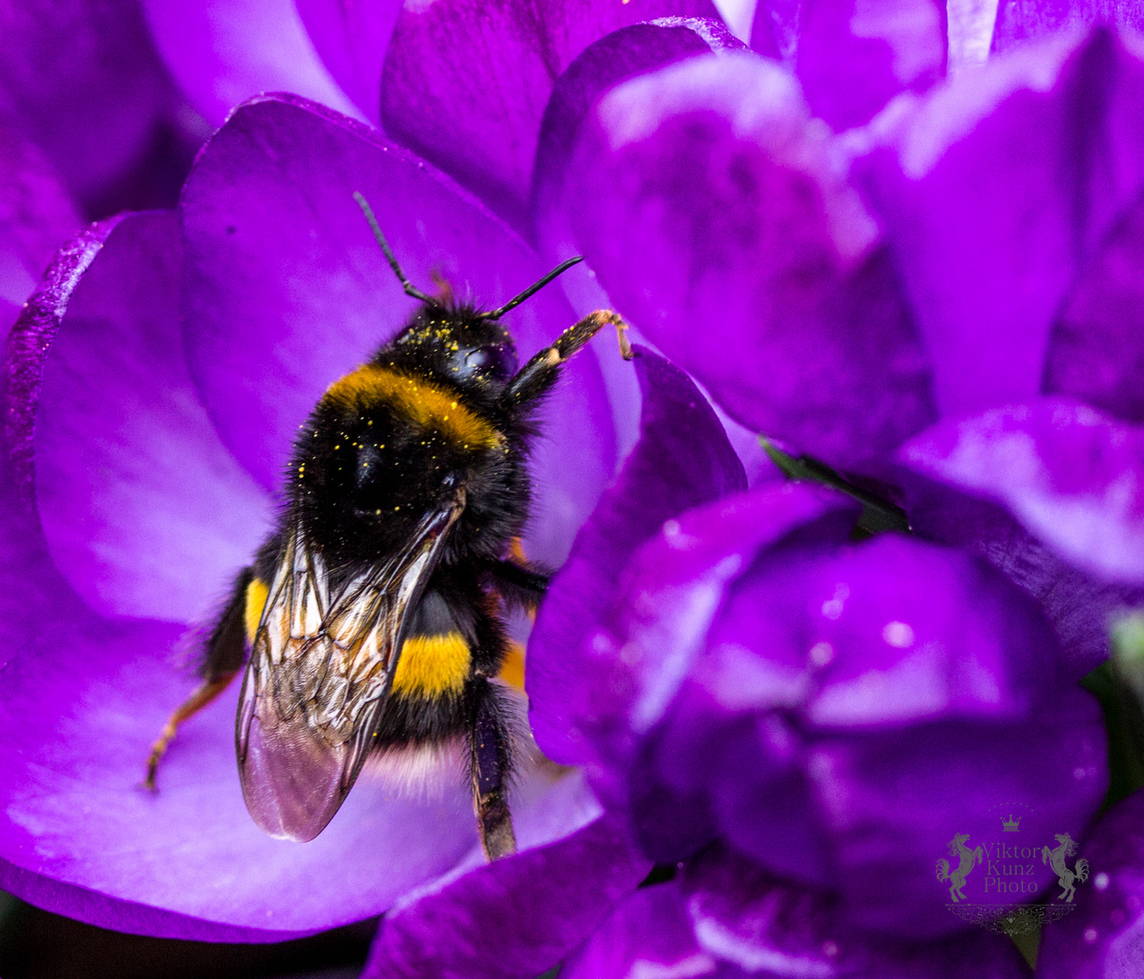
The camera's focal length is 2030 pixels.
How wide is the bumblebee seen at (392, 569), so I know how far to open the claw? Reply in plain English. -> Close to 1.0 cm.
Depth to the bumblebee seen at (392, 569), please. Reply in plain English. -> About 7.1 cm.
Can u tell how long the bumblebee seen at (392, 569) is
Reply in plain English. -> It's 2.3 cm long.
